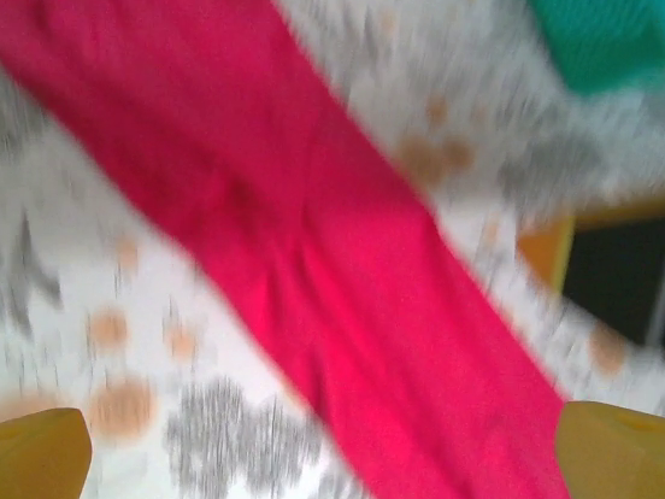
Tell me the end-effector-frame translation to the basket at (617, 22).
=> It's 25.0cm to the right, 7.7cm up and 36.2cm forward.
